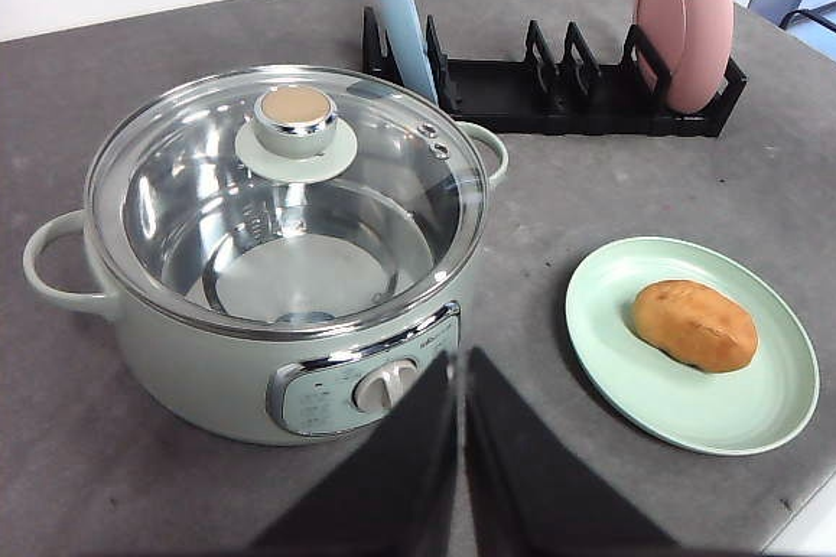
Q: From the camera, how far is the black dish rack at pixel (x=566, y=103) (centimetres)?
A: 72.9 cm.
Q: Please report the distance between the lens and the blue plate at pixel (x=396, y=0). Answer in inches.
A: 22.2 in.
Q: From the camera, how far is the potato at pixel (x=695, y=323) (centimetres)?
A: 50.0 cm.
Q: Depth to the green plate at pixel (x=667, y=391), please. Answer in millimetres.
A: 507 mm.
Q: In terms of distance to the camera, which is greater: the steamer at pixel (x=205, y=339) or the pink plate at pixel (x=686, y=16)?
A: The pink plate.
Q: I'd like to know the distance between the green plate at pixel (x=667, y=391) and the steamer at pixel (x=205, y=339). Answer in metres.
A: 0.341 m.
